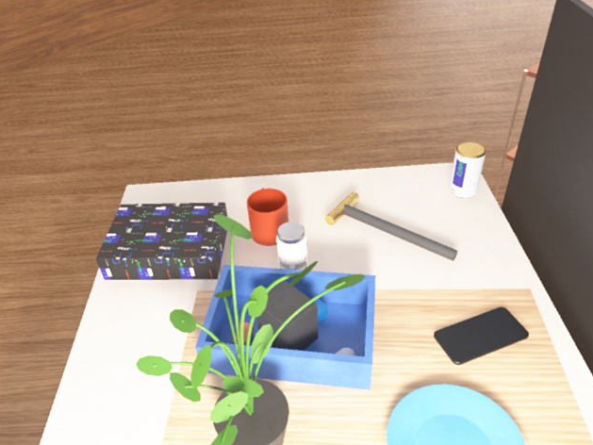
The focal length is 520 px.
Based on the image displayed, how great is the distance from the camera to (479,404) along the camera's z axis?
0.86 m

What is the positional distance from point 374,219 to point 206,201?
0.43 metres

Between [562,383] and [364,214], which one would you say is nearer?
[562,383]

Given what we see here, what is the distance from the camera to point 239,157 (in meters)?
2.59

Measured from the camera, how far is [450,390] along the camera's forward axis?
87.5cm

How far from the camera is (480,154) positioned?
3.982 ft

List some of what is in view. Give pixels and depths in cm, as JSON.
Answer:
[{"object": "phone", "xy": [480, 335], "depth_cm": 96.9}, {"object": "mug", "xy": [269, 221], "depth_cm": 114.3}, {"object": "jar", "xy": [291, 246], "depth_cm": 105.2}, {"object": "can", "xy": [467, 170], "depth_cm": 123.3}]

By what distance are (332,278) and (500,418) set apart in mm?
365

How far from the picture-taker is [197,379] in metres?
0.53

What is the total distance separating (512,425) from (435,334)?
203mm

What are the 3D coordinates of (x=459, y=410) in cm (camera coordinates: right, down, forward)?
(26.4, 30.5, 85.9)

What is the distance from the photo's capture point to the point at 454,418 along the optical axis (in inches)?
33.57

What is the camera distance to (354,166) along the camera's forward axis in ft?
8.17

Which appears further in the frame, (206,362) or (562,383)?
(562,383)

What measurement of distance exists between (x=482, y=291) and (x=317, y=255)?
13.68 inches

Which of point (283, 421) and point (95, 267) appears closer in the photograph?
point (283, 421)

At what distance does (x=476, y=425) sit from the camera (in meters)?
0.84

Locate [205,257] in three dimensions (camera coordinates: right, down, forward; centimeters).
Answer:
(-18.9, 7.3, 107.6)
